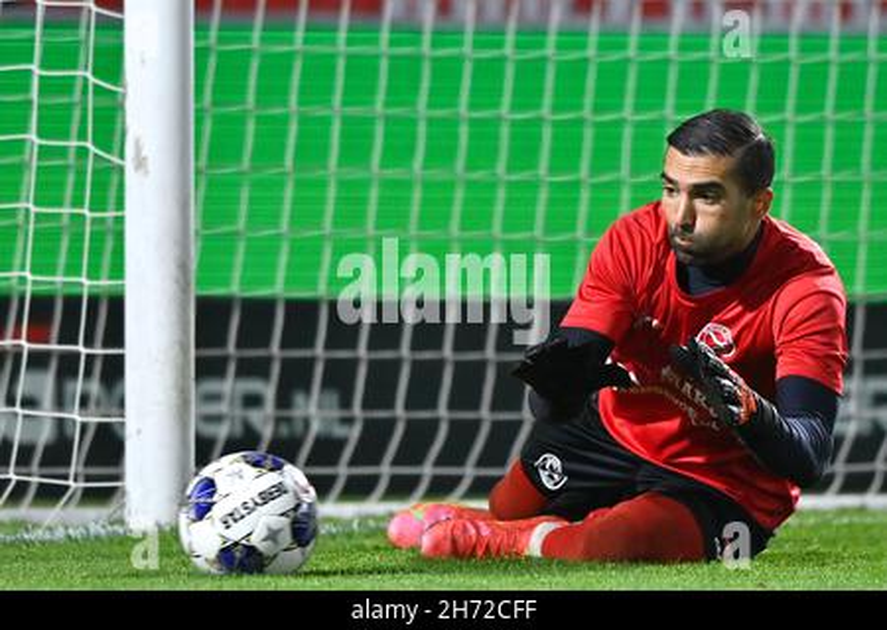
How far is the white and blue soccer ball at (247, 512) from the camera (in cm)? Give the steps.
Opposite edges: (178, 514), (318, 514)
Physical span ≈ 30.3 cm
Span in the image = 318 − 178 = 140 px
Focal length ≈ 4110 px
Distance from the camera = focal length × physical span / span in the image = 4110 × 30.3 / 140 = 889.5 cm
